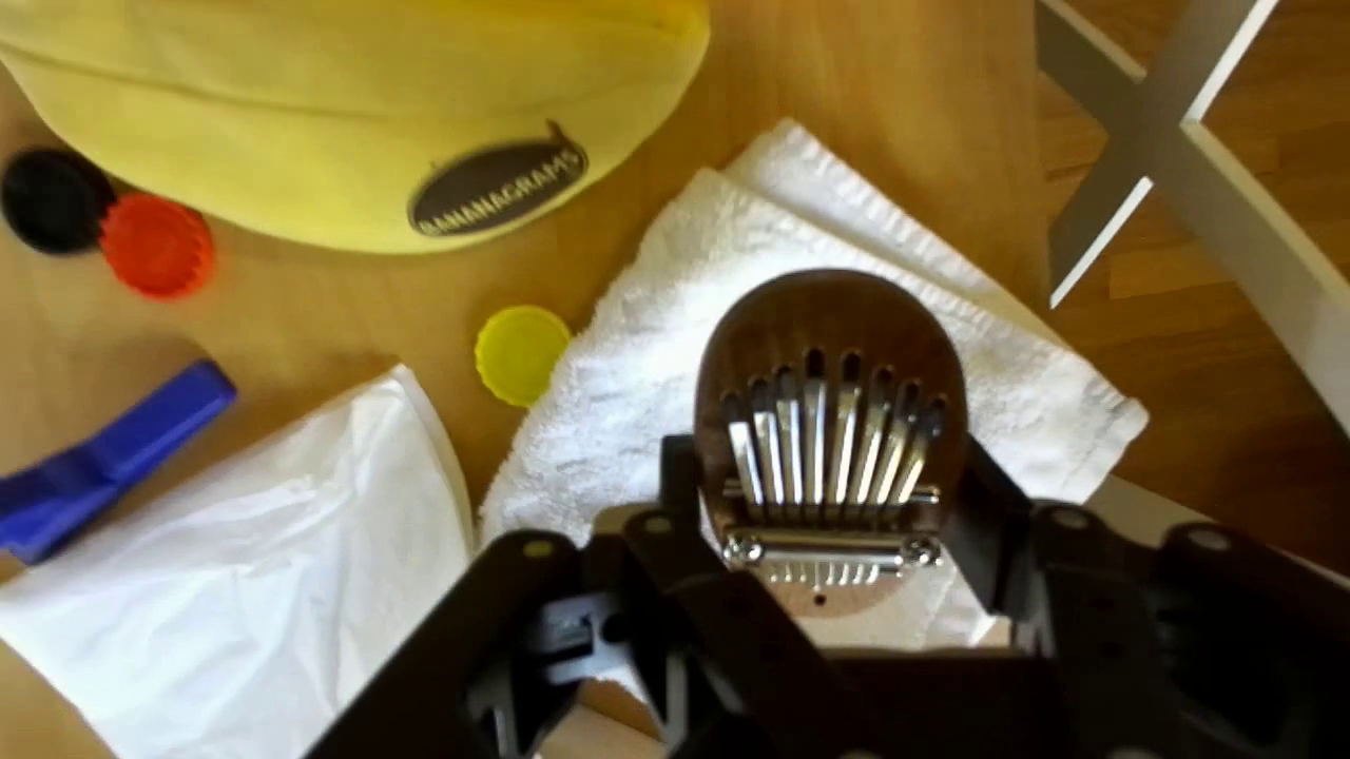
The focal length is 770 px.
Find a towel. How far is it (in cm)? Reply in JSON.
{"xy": [590, 443], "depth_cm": 23.2}
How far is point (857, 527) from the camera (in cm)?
14.7
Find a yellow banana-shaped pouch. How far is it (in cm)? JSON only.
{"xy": [348, 127], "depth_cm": 19.2}
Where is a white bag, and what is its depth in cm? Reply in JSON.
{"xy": [285, 590], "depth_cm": 26.0}
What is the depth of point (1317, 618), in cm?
9.9
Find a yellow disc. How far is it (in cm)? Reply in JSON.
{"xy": [521, 355], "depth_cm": 24.4}
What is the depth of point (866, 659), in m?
0.096
